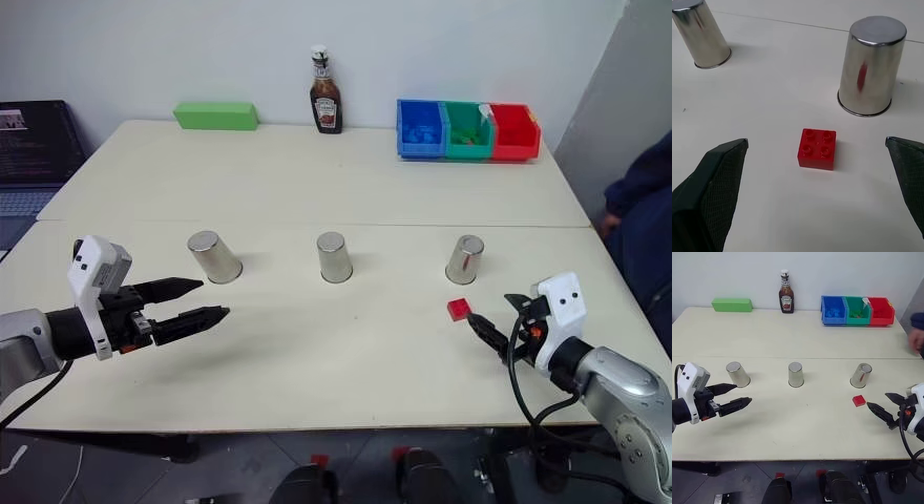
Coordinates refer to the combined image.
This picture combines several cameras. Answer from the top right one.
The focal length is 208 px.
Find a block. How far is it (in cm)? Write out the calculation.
Position in the image: (817, 149)
Edges: (815, 168), (818, 129)
Span in pixels = √((818 - 815)² + (168 - 129)²) = 39 px
Real span ≈ 3.4 cm
Depth = focal length · real span / span in pixels = 208 · 3.4 / 39 = 18.1 cm
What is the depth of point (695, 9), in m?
0.241
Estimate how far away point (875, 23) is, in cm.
18.0
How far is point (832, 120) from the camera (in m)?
0.216
